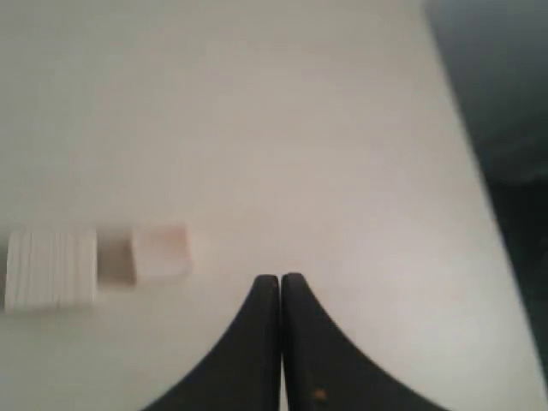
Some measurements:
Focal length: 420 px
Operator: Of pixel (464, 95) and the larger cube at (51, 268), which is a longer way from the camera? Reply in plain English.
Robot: Farther: pixel (464, 95)
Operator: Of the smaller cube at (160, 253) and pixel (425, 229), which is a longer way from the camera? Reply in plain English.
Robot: Farther: pixel (425, 229)
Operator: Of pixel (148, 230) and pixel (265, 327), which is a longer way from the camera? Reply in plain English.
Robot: Farther: pixel (148, 230)
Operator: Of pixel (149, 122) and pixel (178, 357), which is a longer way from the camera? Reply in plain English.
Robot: Farther: pixel (149, 122)
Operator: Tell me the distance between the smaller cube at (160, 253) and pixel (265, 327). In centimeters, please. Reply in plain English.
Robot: Straight line: 21.8cm.
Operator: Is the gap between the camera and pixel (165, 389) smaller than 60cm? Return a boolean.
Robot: true
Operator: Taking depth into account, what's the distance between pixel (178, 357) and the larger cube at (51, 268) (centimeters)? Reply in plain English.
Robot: I get 11.0cm.
